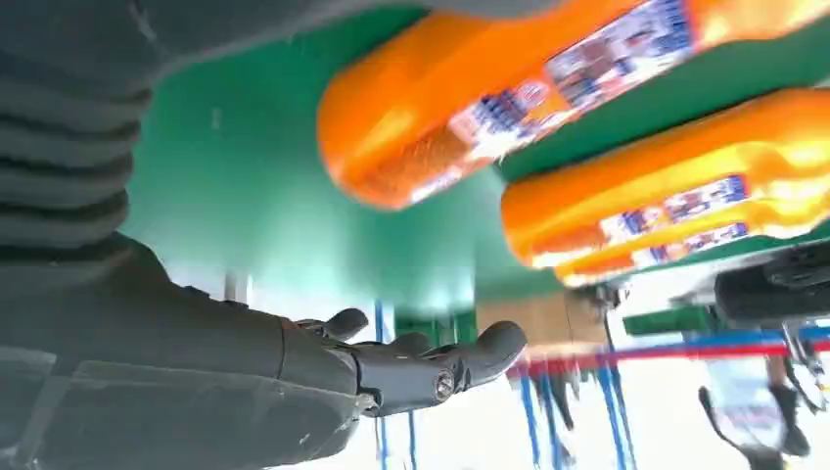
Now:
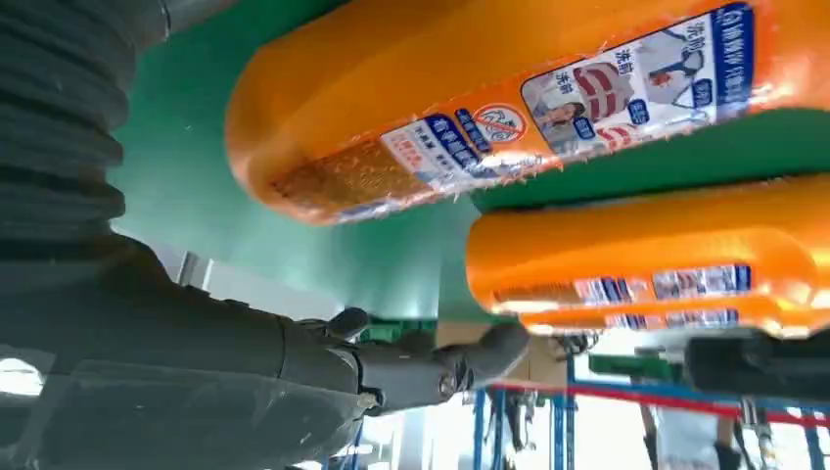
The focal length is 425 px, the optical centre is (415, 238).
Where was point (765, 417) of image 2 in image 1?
[812, 348]
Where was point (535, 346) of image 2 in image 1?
[571, 309]
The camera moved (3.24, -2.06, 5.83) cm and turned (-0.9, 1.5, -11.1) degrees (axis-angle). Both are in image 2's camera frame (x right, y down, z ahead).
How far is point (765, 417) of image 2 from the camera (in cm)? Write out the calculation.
In image 1: (812, 348)
Lens distortion: small
With the camera's turn undone = (812, 348) rotated by (0.9, -1.5, 11.1) degrees = (763, 410)
Disparity in y = 410 - 417 = -7 px, too small to triangulate
Estimated depth ≈ 206.0 cm
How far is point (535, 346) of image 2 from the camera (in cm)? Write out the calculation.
In image 1: (571, 309)
Lens distortion: small
With the camera's turn undone = (571, 309) rotated by (0.9, -1.5, 11.1) degrees = (542, 329)
Disparity in y = 329 - 346 = -17 px
Pixels from centre = 329 - 238 = 91 px
Depth = (focal length · move down - pixels from centre · move ahead) / disparity = (425 · (-2.06) - 91 · 5.83) / (-17) = (-875.5 - 530.53) / (-17) = -1406.03 / (-17) = 82.7 cm
